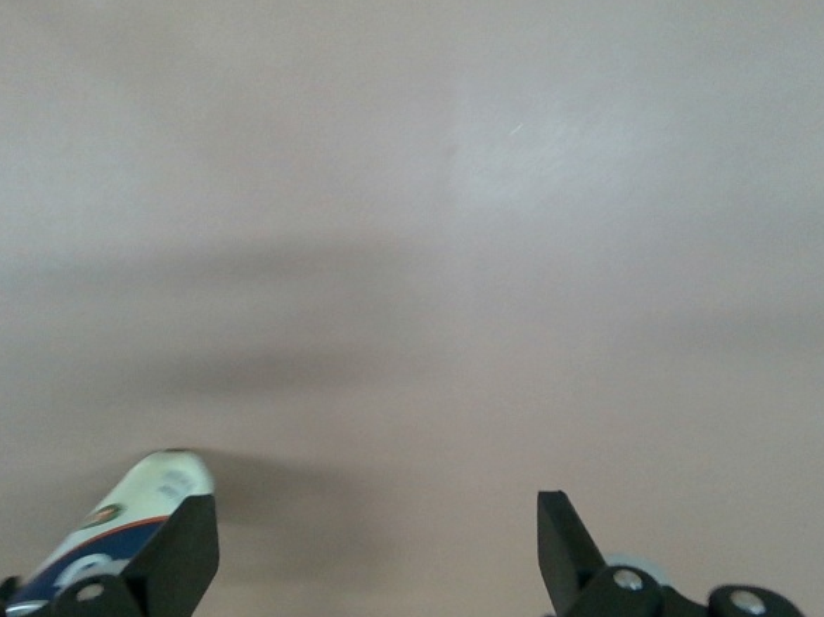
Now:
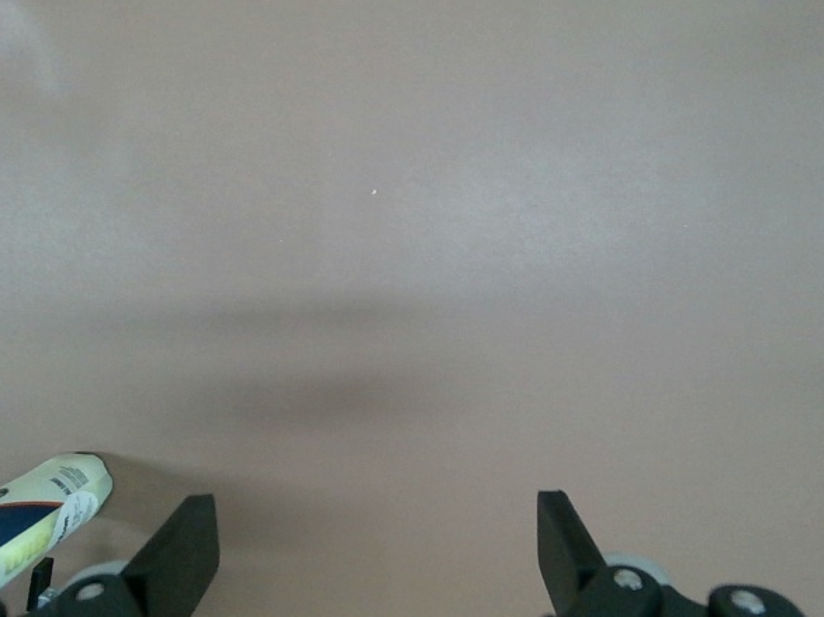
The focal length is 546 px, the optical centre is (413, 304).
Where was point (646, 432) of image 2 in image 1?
[813, 388]
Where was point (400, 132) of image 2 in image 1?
[544, 51]
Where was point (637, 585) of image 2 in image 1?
on the gripper
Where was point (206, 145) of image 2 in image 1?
[306, 73]
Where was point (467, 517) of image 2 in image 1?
[617, 492]
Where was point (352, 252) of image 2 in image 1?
[488, 199]
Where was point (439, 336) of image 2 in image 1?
[590, 293]
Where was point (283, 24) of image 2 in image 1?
out of view
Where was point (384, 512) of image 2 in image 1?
[526, 492]
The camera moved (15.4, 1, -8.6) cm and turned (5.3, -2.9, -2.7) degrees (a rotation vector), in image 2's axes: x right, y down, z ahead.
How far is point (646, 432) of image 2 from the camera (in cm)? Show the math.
Match in image 1: (813, 388)
Lens distortion: small
With the camera's turn undone = (813, 388) rotated by (-5.3, 2.9, 2.7) degrees = (860, 466)
Parallax in x = 860 − 646 = 214 px
Pixels from centre = 860 − 413 = 447 px
Depth = (focal length × move right − pixels from centre × move ahead) ÷ parallax = (546 × 15.4 − 447 × (-8.6)) ÷ 214 = (8408.4 − (-3844.2)) ÷ 214 = 12252.6 ÷ 214 = 57.3 cm
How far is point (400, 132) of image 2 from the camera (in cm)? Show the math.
Match in image 1: (544, 51)
Lens distortion: small
With the camera's turn undone = (544, 51) rotated by (-5.3, 2.9, 2.7) degrees = (579, 114)
Parallax in x = 579 − 400 = 179 px
Pixels from centre = 579 − 413 = 166 px
Depth = (focal length × move right − pixels from centre × move ahead) ÷ parallax = (546 × 15.4 − 166 × (-8.6)) ÷ 179 = (8408.4 − (-1427.6)) ÷ 179 = 9836 ÷ 179 = 54.9 cm
